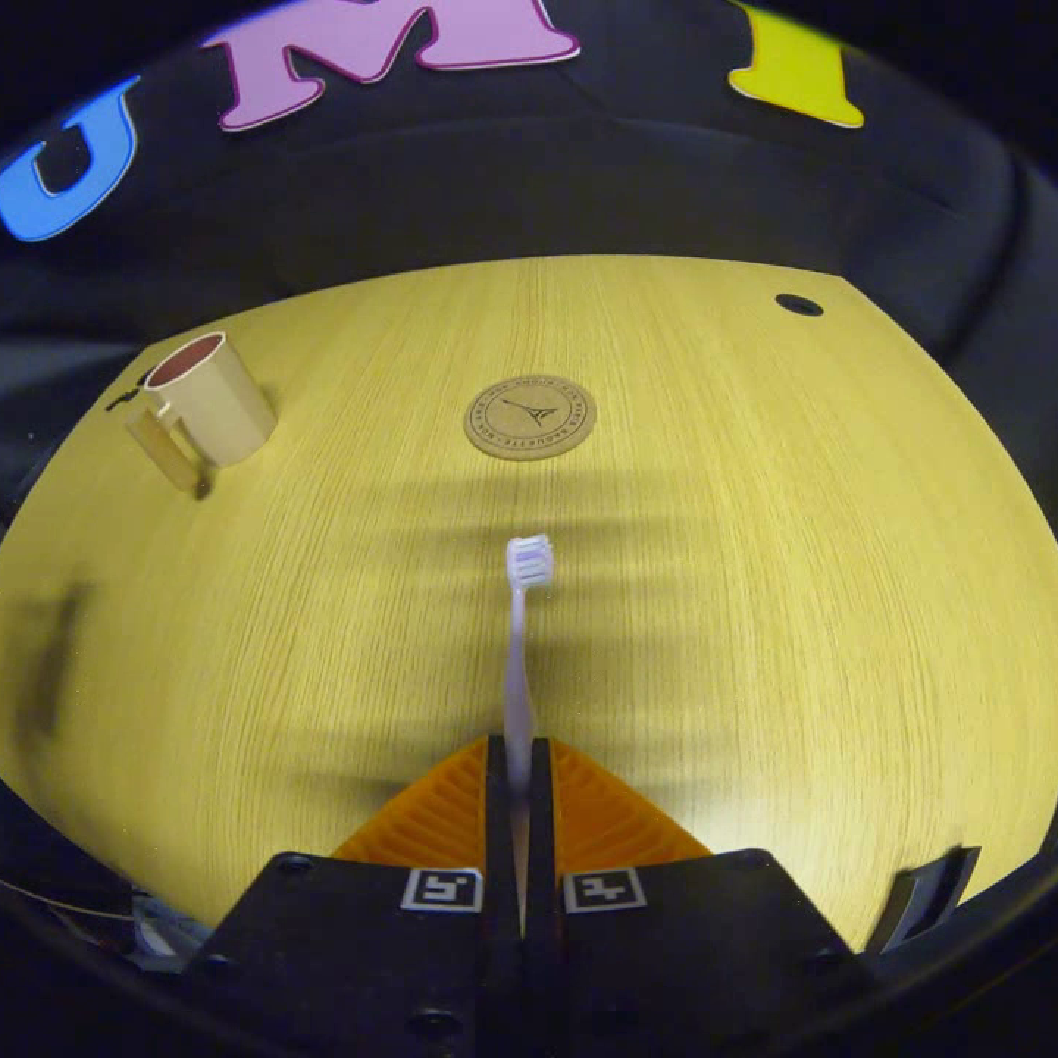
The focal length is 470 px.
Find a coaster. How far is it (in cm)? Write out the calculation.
Position in the image: (529, 416)
Endpoints: (465, 418), (594, 418)
Span in the image = 594 - 465 = 129 px
True span ~ 8.8 cm
Depth = focal length * true span / span in the image = 470 * 8.8 / 129 = 32.1 cm
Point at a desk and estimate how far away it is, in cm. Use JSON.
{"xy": [807, 587], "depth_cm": 21.6}
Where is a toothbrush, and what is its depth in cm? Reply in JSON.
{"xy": [519, 647], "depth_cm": 16.2}
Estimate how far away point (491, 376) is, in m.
0.347
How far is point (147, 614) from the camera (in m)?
0.265
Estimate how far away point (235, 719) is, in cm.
21.7
